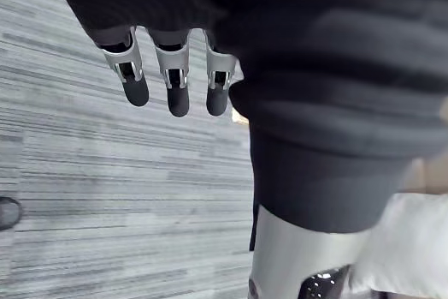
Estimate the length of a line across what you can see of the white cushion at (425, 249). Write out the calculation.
True span ~ 37.4 cm
Opposite edges: (417, 296), (435, 195)
Apparent span = sqrt((435 - 417)**2 + (296 - 195)**2) = 103 px
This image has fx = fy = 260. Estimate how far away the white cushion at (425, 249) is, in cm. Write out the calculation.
Distance = focal length * true span / apparent span = 260 * 37.4 / 103 = 94.4 cm
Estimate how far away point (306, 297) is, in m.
0.070
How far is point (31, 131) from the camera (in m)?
0.518
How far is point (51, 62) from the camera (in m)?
0.554
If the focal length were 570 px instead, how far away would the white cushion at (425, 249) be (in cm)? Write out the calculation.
Distance = focal length * true span / apparent span = 570 * 37.4 / 103 = 207.0 cm
